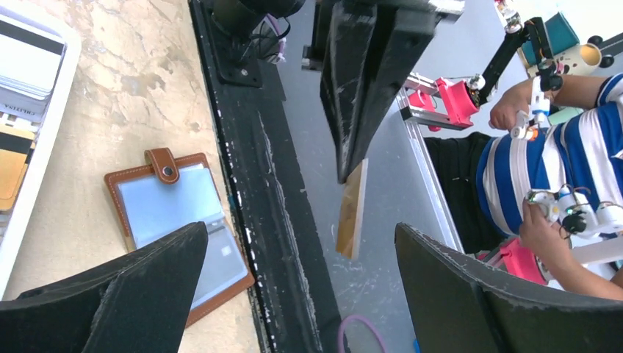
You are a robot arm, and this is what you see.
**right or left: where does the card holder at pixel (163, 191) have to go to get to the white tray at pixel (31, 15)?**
Left.

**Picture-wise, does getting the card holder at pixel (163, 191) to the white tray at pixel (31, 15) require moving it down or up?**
Up.

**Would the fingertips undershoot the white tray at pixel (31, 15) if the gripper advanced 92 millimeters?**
Yes.

